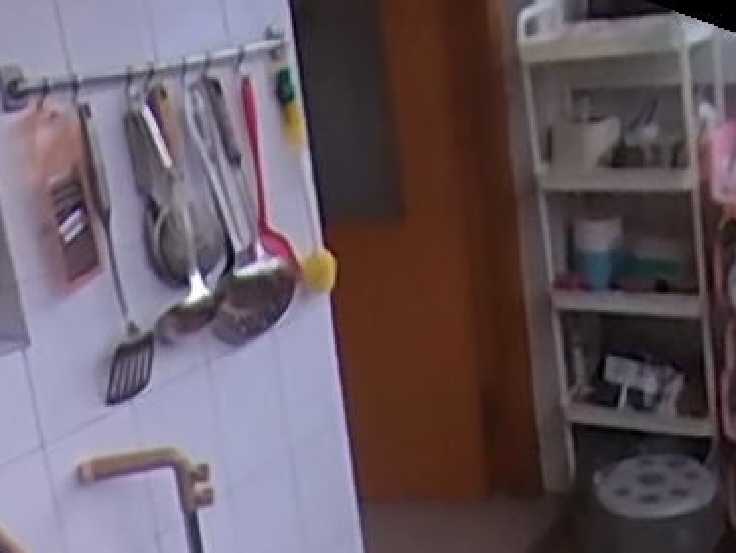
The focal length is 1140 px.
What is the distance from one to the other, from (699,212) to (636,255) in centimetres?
27.9

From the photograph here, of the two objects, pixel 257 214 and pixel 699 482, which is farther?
pixel 699 482

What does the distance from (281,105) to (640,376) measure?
102.3 centimetres

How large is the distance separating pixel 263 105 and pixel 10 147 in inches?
15.09

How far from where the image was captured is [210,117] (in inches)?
58.21

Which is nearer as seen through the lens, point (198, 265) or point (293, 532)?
point (198, 265)

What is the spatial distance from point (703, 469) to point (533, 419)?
38.0 centimetres

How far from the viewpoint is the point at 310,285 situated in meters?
1.634

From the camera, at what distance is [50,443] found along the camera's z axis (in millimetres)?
1324

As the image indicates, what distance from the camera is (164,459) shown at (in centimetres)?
138.9

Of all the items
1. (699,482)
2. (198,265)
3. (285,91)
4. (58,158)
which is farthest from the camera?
(699,482)

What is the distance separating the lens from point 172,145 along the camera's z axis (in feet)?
4.683

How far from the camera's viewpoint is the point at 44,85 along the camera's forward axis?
1.297 m

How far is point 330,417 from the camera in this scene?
66.75 inches

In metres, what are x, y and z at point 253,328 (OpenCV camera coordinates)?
(-0.149, 0.068, 1.495)

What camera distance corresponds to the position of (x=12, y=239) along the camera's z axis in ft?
4.213

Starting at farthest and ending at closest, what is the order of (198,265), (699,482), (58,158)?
(699,482) → (198,265) → (58,158)

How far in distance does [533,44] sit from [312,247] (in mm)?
707

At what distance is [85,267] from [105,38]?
0.276 meters

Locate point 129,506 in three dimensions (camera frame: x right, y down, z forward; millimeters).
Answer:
(-305, 294, 1468)

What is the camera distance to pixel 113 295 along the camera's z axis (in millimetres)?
1371

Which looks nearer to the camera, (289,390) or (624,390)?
(289,390)

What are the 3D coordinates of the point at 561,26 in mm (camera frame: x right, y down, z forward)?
(352, -454, 2070)
